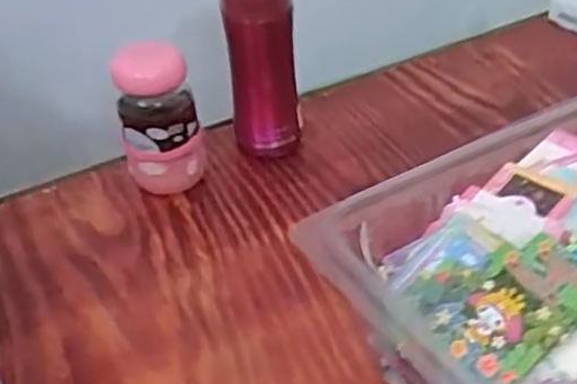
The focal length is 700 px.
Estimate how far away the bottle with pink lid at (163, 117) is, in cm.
66.4
